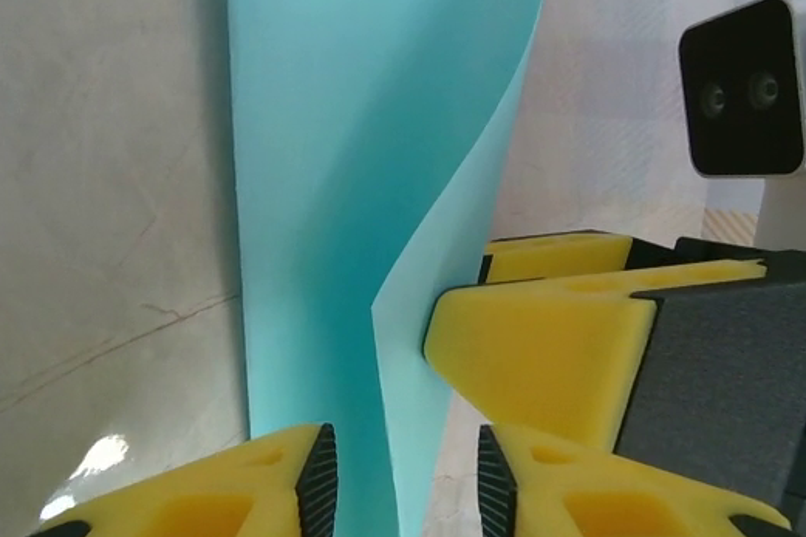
1. What left-right and up-down translation of the end effector aligns it with the thin creased turquoise paper plane, leaving depth alone? I need it in millimeters.
5 millimetres to the left / 50 millimetres up
2. Along the viewing direction, how far away is the thin creased turquoise paper plane? I need it in millimeters.
127 millimetres
